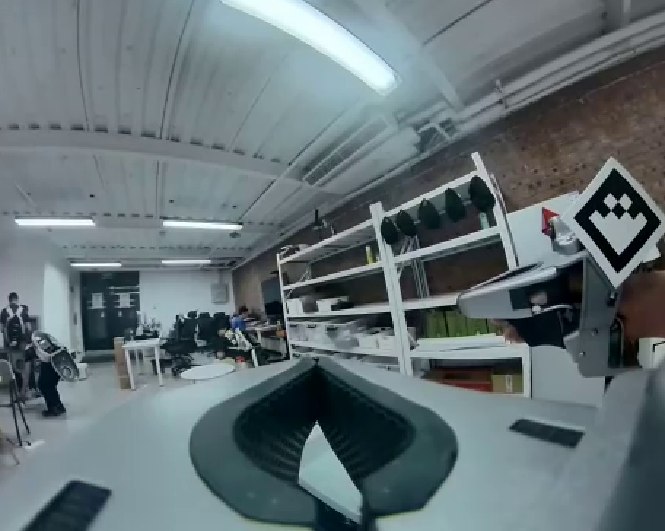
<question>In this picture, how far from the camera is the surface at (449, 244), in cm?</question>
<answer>About 159.1cm.</answer>
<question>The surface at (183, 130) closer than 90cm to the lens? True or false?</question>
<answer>False.</answer>
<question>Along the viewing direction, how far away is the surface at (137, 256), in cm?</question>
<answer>About 422.3cm.</answer>
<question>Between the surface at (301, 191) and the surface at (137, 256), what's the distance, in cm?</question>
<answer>About 444.9cm.</answer>
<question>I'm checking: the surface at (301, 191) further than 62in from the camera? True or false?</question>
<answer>True.</answer>
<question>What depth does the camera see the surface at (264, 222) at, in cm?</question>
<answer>About 435.5cm.</answer>
